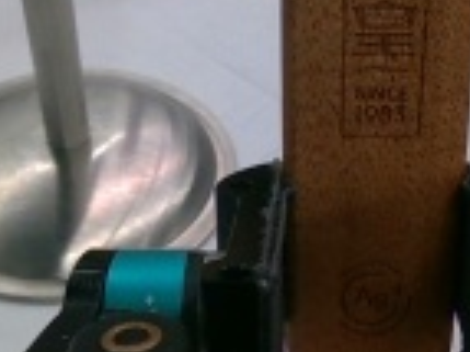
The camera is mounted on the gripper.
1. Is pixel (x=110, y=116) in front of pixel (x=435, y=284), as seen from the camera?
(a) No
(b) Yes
(a) No
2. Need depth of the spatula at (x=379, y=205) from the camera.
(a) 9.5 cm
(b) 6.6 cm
(a) 9.5 cm
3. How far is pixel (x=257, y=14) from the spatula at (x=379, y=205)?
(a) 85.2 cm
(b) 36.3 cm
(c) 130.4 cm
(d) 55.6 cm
(b) 36.3 cm
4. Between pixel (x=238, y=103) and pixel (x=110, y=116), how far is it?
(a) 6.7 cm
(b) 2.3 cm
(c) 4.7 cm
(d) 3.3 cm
(a) 6.7 cm
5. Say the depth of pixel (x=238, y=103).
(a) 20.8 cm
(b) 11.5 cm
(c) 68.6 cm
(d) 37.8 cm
(d) 37.8 cm
